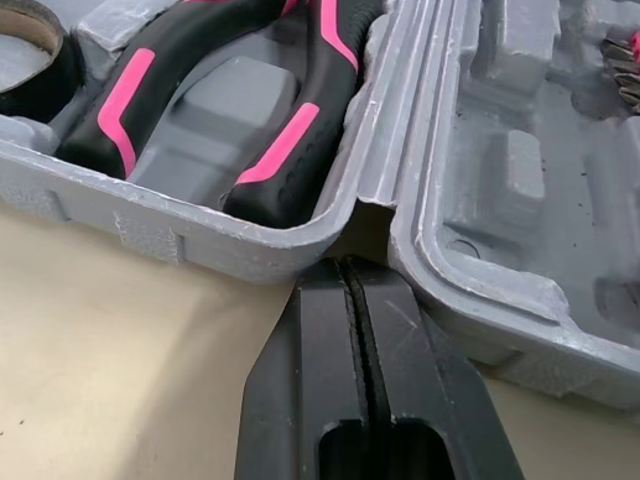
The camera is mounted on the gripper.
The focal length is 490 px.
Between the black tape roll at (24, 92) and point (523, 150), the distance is 113 millimetres.
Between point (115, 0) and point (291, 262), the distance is 85 millimetres.
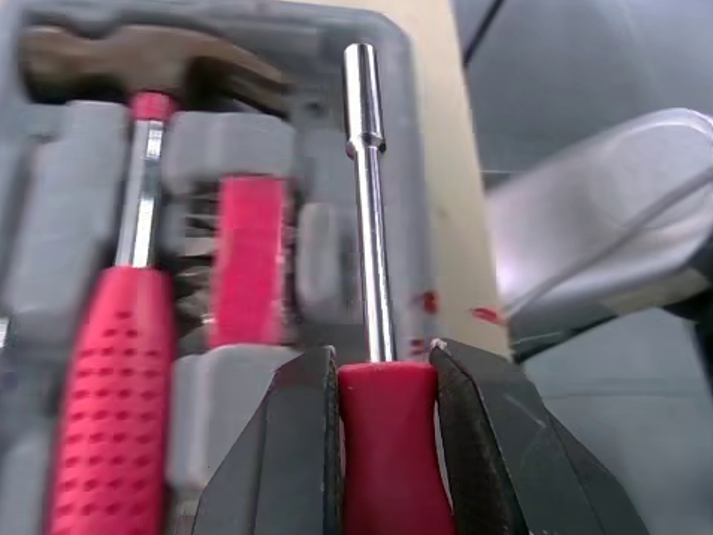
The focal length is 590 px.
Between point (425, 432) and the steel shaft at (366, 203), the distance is 53 millimetres.
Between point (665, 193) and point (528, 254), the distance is 70 millimetres.
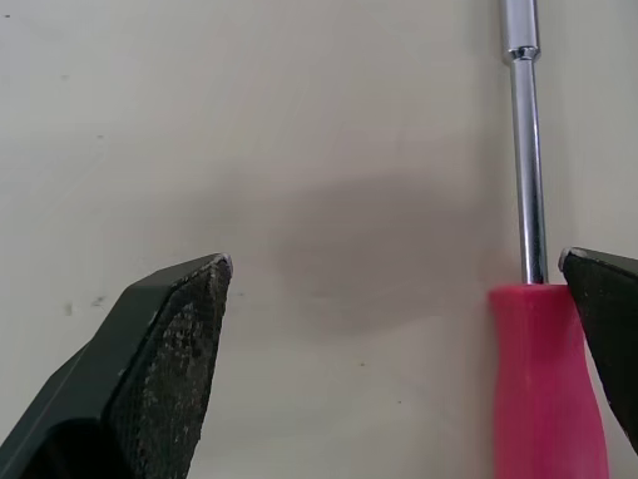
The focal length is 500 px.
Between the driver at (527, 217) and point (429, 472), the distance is 61 millimetres.
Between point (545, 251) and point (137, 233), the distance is 93 millimetres.
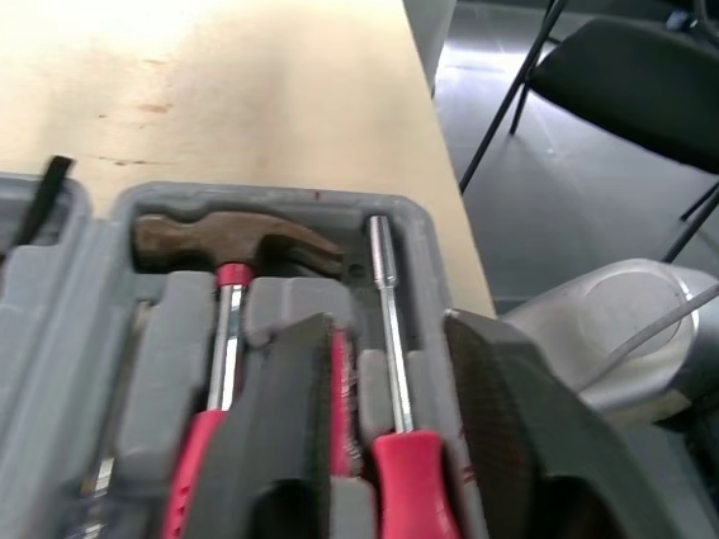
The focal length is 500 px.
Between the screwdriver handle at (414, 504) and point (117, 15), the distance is 324 millimetres.
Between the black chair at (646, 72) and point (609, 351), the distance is 870 millimetres.
